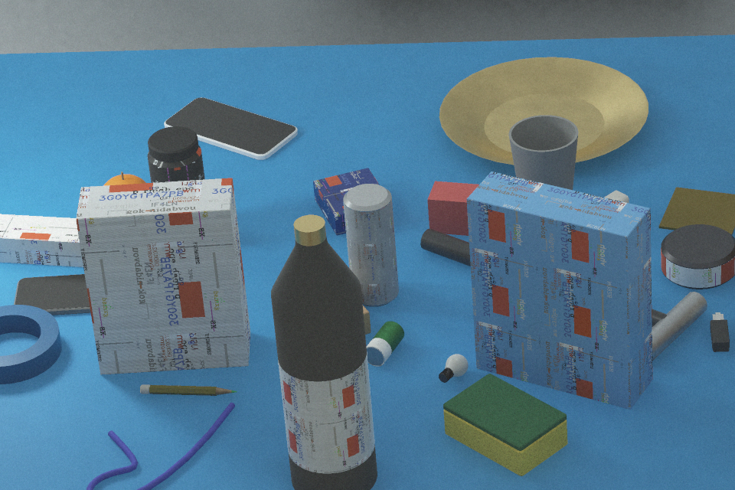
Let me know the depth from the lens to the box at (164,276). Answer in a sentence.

The box at (164,276) has a depth from the camera of 2.81m.

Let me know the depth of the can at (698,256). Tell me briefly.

The can at (698,256) lies at roughly 2.92m from the camera.

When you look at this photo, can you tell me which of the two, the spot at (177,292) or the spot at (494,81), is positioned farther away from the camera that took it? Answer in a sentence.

Between the spot at (177,292) and the spot at (494,81), the more distant from the lens is the spot at (494,81).

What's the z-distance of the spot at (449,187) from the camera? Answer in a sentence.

In this image, the depth of the spot at (449,187) is roughly 3.06m.

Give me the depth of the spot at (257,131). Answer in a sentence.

Relative to the camera, the spot at (257,131) sits at a depth of 3.26m.

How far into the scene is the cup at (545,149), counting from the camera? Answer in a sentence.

In this image, the depth of the cup at (545,149) is roughly 3.07m.

